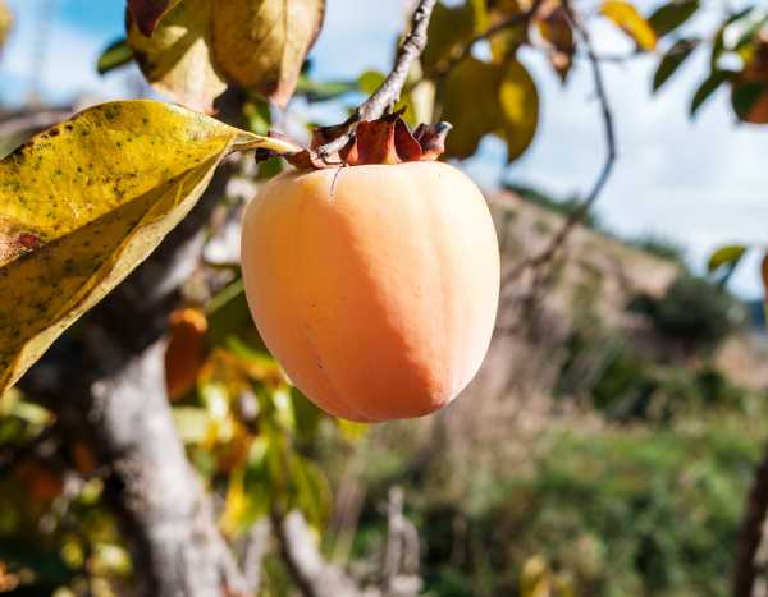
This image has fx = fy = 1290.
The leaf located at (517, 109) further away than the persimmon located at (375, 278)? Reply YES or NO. YES
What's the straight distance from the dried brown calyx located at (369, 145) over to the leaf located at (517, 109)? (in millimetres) Roughly 195 mm in a straight line.
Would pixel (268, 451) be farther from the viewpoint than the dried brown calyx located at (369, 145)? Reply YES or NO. YES
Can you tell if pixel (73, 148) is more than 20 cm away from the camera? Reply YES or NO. YES
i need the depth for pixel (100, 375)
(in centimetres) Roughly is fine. I'd say 57 cm.
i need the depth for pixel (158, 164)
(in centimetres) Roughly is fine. I'd say 34 cm.
